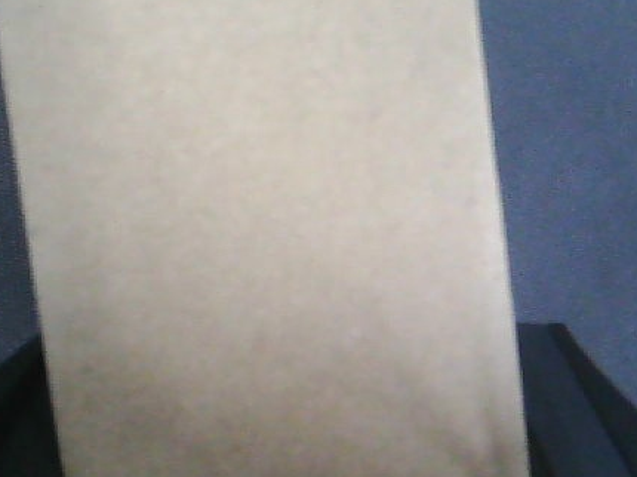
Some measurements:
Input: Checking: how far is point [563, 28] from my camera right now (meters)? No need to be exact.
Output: 0.38 meters
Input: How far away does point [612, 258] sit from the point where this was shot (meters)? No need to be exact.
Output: 0.39 meters
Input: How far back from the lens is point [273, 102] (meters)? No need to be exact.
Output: 0.08 meters
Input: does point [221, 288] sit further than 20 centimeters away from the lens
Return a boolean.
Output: false
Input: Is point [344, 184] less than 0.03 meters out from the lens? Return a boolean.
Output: false
